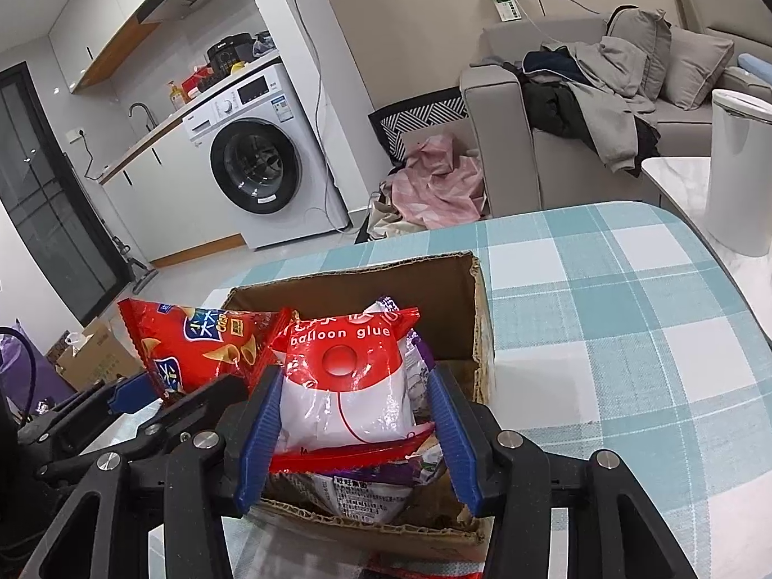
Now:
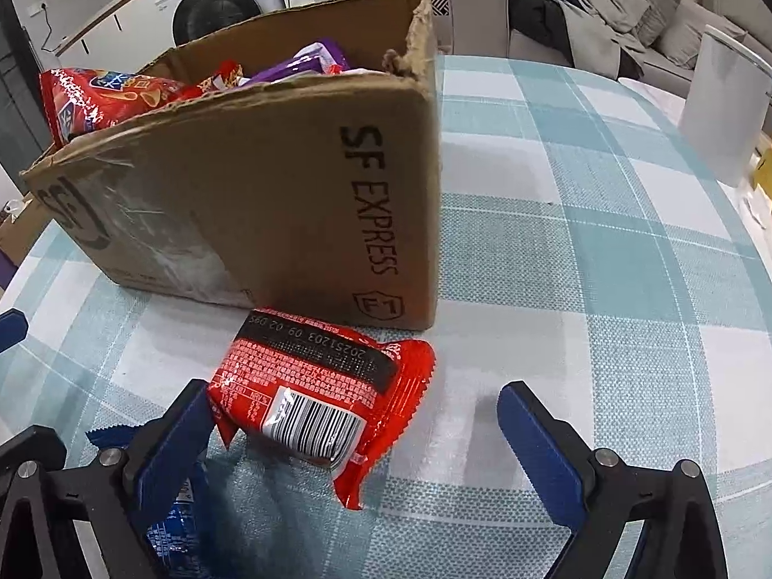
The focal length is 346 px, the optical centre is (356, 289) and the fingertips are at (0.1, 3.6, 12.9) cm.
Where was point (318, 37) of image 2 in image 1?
[384, 293]
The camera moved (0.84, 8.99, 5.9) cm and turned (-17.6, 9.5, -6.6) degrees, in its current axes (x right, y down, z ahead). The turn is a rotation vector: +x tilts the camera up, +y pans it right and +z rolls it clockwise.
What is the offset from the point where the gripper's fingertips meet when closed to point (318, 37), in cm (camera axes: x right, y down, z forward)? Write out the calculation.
Same point in image 1: (384, 293)
Lens distortion: too large to triangulate
Depth by eye ≈ 17.6 cm
Right of the camera ≈ -2.4 cm
Down from the camera ≈ -16.0 cm
From the fingertips = (right, down, depth) - fingertips = (-2.4, -16.0, 17.6) - (0.1, 3.6, 12.9) = (-2.5, -19.6, 4.7) cm
Would the fingertips close on that exact spot? no
